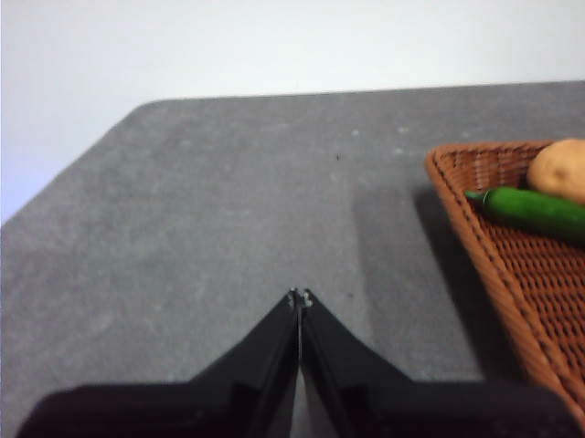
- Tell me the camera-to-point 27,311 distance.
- 31.0 cm
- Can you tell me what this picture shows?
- A dark gripper reaches over a mostly bare grey tabletop, with a brown woven basket at the right holding a long green vegetable-like item and a rounded tan one.
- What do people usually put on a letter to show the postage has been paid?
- A postage stamp
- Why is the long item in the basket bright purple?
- It isn't purple; the long item in the basket is green.
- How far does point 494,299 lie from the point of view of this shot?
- 21.8 cm
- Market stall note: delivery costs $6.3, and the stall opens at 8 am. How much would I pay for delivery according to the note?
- Delivery costs $6.3.
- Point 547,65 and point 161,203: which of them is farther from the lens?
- point 547,65
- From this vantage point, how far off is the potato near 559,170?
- 32.5 cm
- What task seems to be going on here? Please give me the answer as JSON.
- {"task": "possibly picking items from or placing items into a basket", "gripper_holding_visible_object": false}
